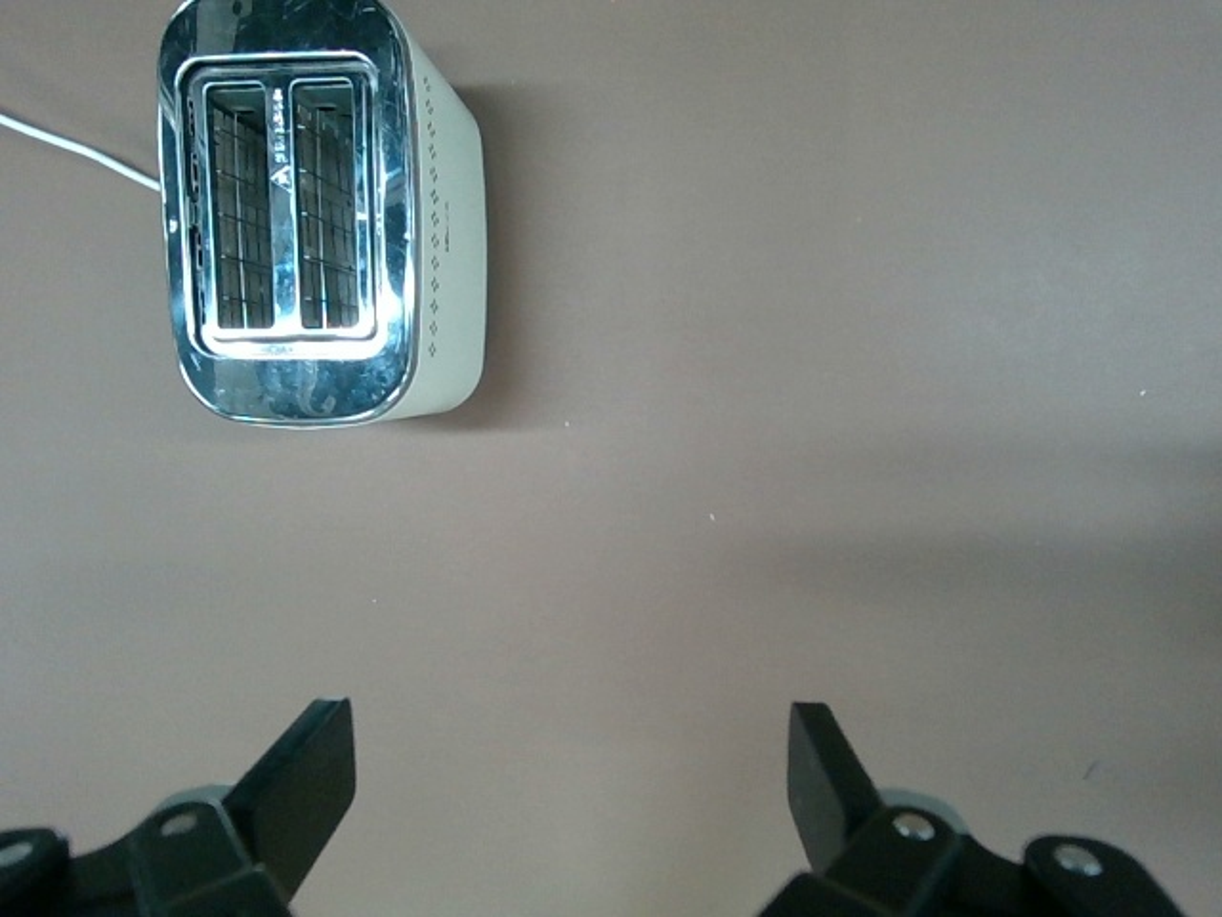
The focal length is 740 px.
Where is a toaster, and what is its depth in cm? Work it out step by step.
Position in the image: (325, 214)
Opposite edges: (165, 213), (484, 213)
Size in the image = 484 - 165 = 319 px
Actual size ≈ 20.4 cm
Depth = focal length × actual size / size in the image = 740 × 20.4 / 319 = 47.3 cm
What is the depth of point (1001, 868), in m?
0.103
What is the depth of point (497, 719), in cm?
63.6
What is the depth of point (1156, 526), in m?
0.575
